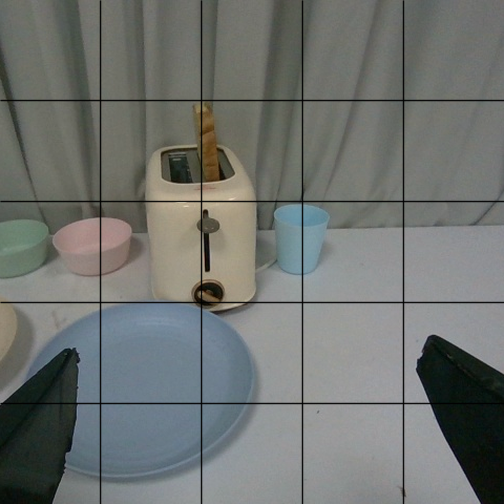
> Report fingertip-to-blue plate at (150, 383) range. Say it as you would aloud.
thirty-five centimetres
